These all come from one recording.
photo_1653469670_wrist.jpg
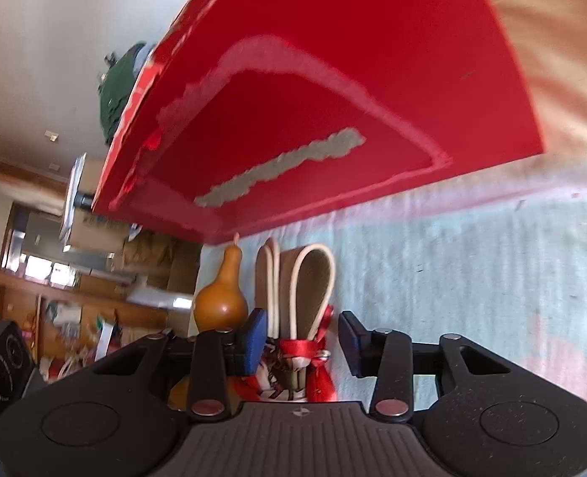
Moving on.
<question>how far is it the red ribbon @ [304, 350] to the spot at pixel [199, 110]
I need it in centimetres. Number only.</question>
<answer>10.4</answer>
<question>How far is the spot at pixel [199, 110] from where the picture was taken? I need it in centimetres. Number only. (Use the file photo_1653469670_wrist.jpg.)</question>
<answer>10.4</answer>
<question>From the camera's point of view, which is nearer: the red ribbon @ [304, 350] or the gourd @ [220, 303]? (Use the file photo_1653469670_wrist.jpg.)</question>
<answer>red ribbon</answer>
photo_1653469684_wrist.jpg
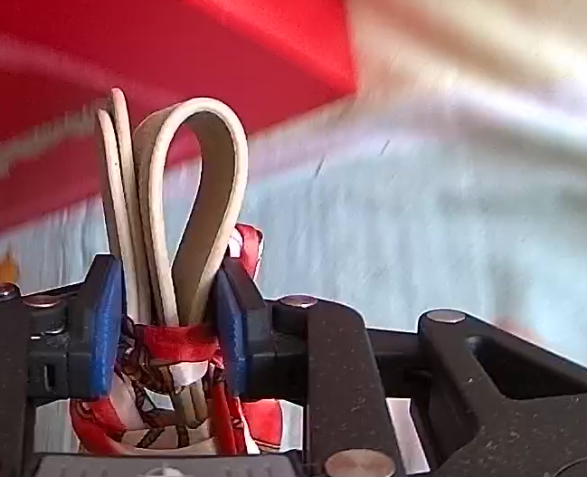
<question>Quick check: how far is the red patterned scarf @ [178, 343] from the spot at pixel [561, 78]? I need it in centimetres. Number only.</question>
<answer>13.3</answer>
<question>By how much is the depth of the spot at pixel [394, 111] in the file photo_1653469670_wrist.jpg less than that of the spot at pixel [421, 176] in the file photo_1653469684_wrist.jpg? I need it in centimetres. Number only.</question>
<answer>11.3</answer>
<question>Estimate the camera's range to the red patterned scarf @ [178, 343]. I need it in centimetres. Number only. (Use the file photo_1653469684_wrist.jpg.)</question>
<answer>12.2</answer>
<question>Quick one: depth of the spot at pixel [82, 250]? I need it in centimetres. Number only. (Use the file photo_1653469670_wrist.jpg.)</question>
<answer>100.0</answer>
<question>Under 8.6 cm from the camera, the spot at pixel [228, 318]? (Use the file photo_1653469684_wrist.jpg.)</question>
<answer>no</answer>
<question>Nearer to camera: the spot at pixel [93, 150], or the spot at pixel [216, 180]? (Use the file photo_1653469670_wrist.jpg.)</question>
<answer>spot at pixel [216, 180]</answer>
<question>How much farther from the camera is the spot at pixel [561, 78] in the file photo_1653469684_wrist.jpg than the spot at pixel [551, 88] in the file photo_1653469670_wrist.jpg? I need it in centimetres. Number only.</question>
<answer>8.7</answer>
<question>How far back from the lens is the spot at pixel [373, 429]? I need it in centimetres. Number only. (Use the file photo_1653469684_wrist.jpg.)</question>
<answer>6.9</answer>
